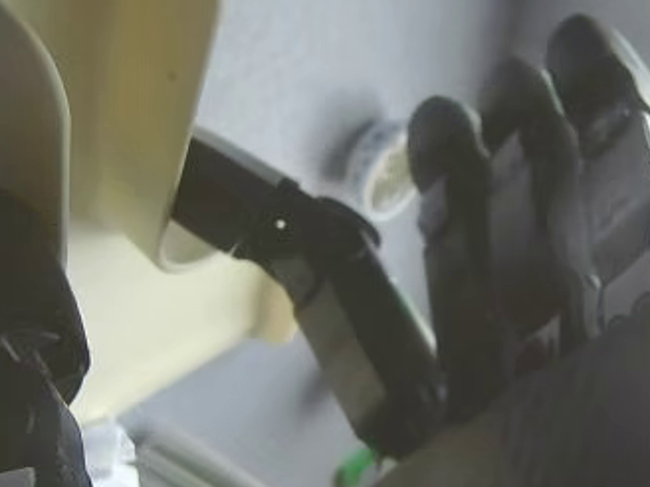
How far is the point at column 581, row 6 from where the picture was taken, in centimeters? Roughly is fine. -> 29 centimeters
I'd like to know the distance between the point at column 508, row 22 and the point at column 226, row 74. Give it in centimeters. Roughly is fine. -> 17 centimeters
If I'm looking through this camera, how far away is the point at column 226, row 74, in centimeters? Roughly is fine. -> 21 centimeters
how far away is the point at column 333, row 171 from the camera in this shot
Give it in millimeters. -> 276 millimeters
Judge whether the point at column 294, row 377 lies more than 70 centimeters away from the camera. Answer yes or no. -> no
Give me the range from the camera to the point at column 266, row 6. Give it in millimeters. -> 205 millimeters
